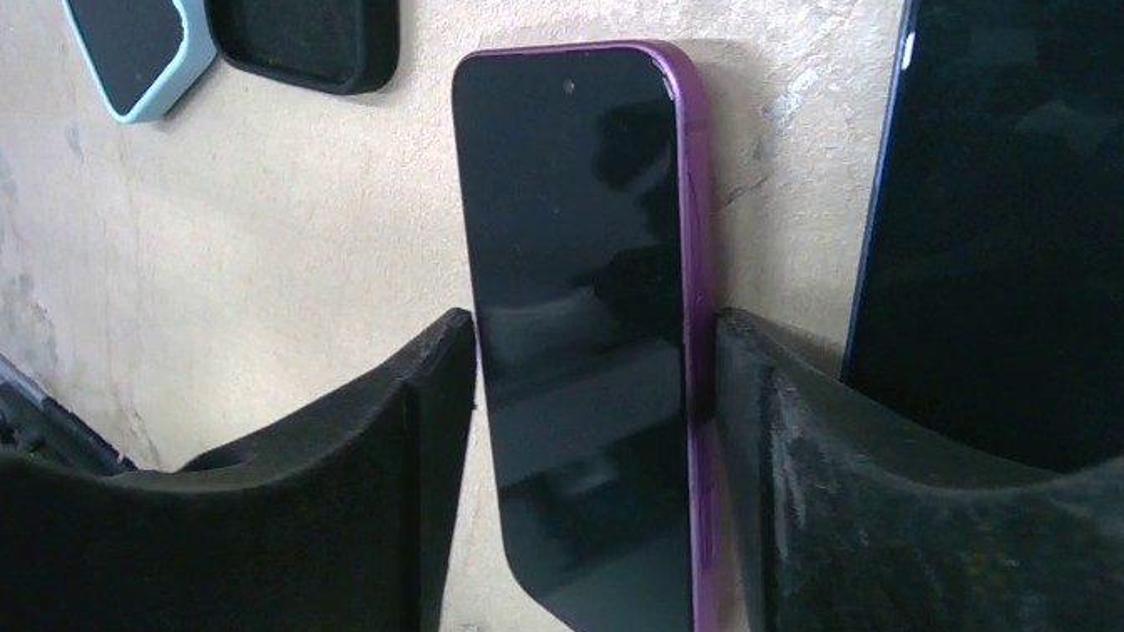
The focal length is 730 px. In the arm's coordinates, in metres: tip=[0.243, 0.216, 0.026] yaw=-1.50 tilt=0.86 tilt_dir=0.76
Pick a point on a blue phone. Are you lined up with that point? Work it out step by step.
Blue phone: at (1086, 171)
Where the gripper would land, going straight down: (608, 316)
Offset right in the picture ≈ 0.079 m
Offset up in the picture ≈ 0.038 m
Picture right, in the arm's axes = (cos(yaw), sin(yaw)) = (cos(-1.50), sin(-1.50)) = (0.071, -0.997)
Picture up, in the arm's axes = (-sin(yaw), cos(yaw)) = (0.997, 0.071)
Move = offset right · picture right + offset up · picture up = 0.079 · (0.071, -0.997) + 0.038 · (0.997, 0.071) = (0.043, -0.076) m
New position = tip + move = (0.243, 0.216) + (0.043, -0.076) = (0.286, 0.140) m
Distance to move = √(0.043² + (-0.076)²) = 0.087 m
Lined up (within 0.02 m)? 0.087 ≥ 0.02, so no
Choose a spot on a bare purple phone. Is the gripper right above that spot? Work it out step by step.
Bare purple phone: at (582, 253)
Where the gripper would land, going straight down: (608, 316)
Offset right in the picture ≈ -0.007 m
Offset up in the picture ≈ 0.013 m
Picture right, in the arm's axes = (cos(yaw), sin(yaw)) = (cos(-1.50), sin(-1.50)) = (0.071, -0.997)
Picture up, in the arm's axes = (-sin(yaw), cos(yaw)) = (0.997, 0.071)
Move = offset right · picture right + offset up · picture up = -0.007 · (0.071, -0.997) + 0.013 · (0.997, 0.071) = (0.012, 0.008) m
New position = tip + move = (0.243, 0.216) + (0.012, 0.008) = (0.255, 0.224) m
Distance to move = √(0.012² + 0.008²) = 0.014 m
Lined up (within 0.02 m)? 0.014 < 0.02, so yes
